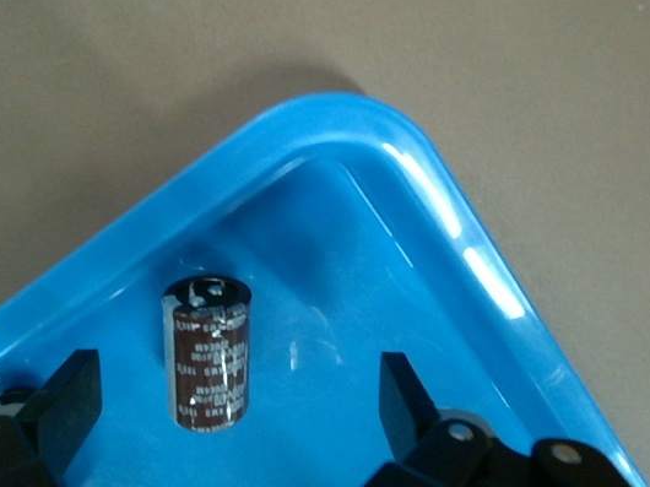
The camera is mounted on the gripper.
Give me a length estimate for the dark brown capacitor located at column 206, row 355. (Unit: centimetres) Just the number.
5
Looking at this photo, is the dark brown capacitor located at column 206, row 355 or the tray located at column 364, row 120 farther from where the picture was taken?
dark brown capacitor
Could a parallel gripper set to 6 centimetres close around the dark brown capacitor located at column 206, row 355?
Yep.
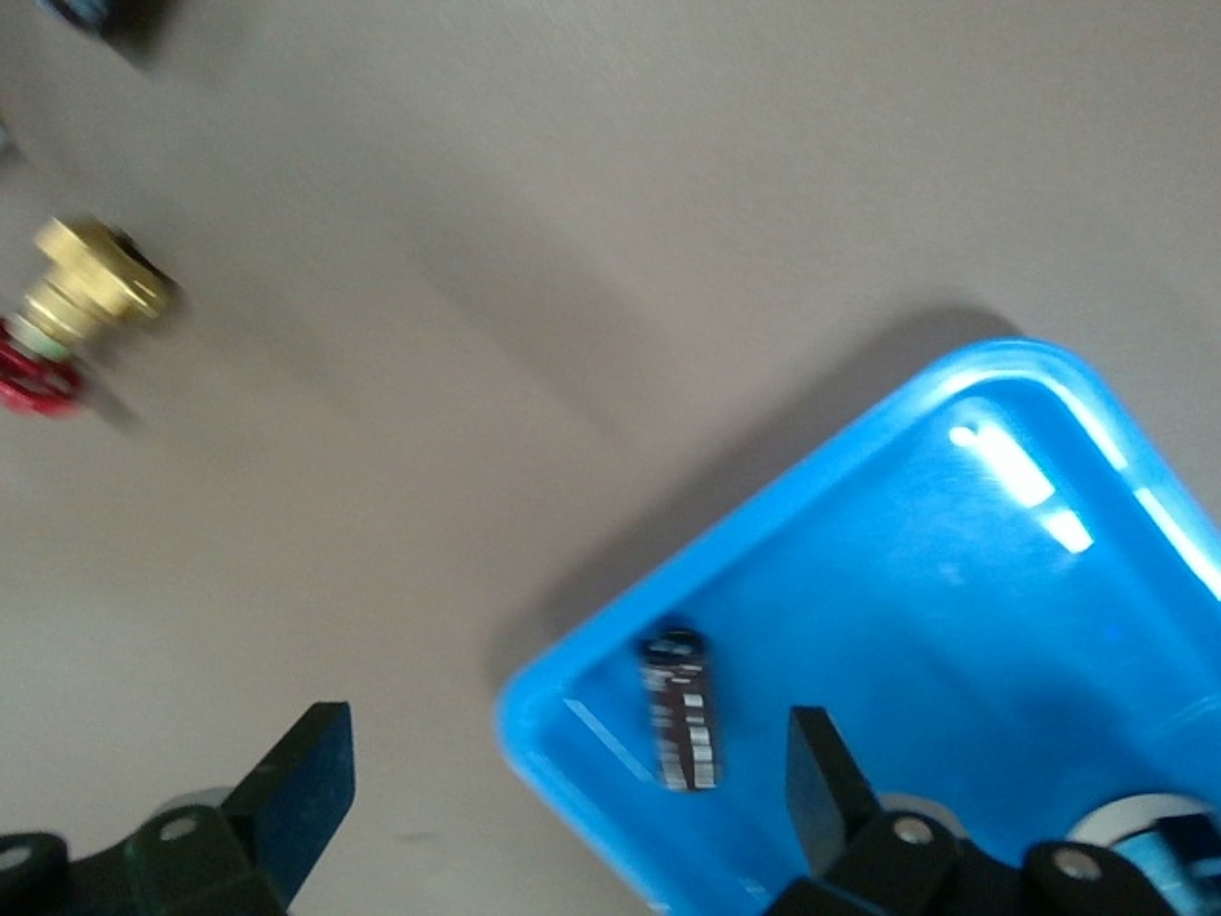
Give me a length estimate for the black capacitor located at column 682, row 710. (Unit: centimetres) Just the number.
7
Could a parallel gripper set to 5 centimetres close around the black capacitor located at column 682, row 710?
Yep.
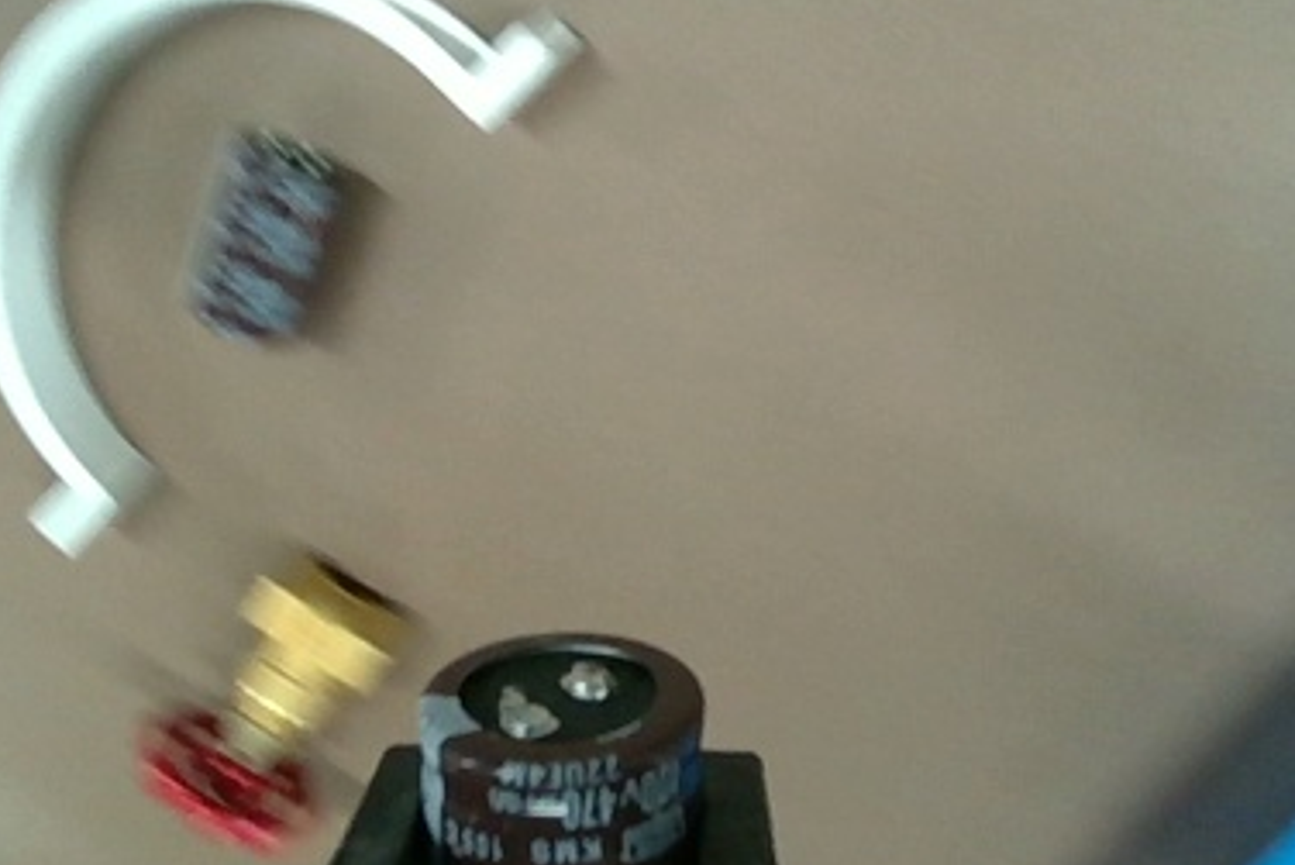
Give me a length estimate for the small dark capacitor located at column 270, row 232. (Unit: centimetres) Just the number.
5
